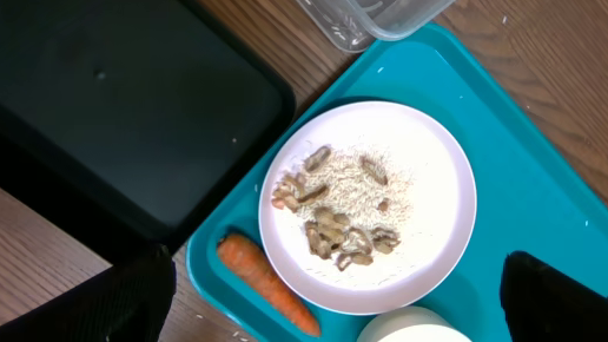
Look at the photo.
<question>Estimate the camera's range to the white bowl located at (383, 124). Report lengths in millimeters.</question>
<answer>327 mm</answer>
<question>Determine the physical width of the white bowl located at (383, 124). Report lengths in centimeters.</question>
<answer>18.6 cm</answer>
